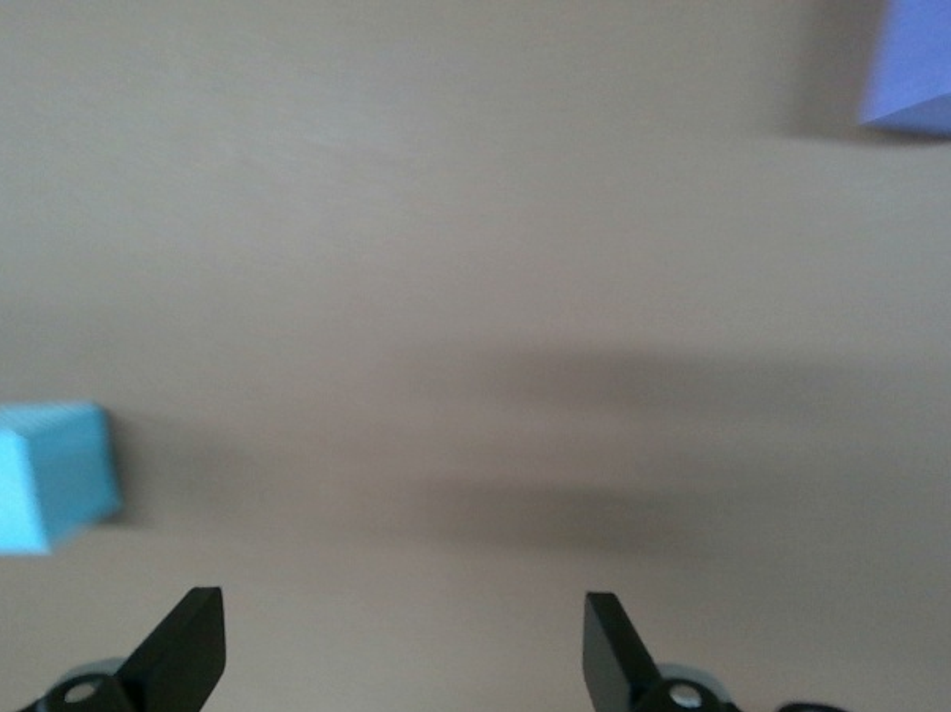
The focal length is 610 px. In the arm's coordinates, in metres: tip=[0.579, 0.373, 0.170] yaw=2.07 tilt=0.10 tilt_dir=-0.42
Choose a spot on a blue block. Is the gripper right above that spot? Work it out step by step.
Blue block: pixel (26, 469)
Where the gripper would land: (453, 434)
Offset right in the picture ≈ -0.200 m
Offset up in the picture ≈ -0.003 m
Picture right, in the arm's axes = (cos(yaw), sin(yaw)) = (cos(2.07), sin(2.07)) = (-0.479, 0.878)
Picture up, in the arm's axes = (-sin(yaw), cos(yaw)) = (-0.878, -0.479)
Move = offset right × picture right + offset up × picture up = -0.200 × (-0.479, 0.878) + (-0.003) × (-0.878, -0.479) = (0.098, -0.174) m
New position = tip + move = (0.579, 0.373) + (0.098, -0.174) = (0.677, 0.199) m
Length of the move = √(0.098² + (-0.174)²) = 0.200 m
Lined up (within 0.02 m)? 0.200 ≥ 0.02, so no
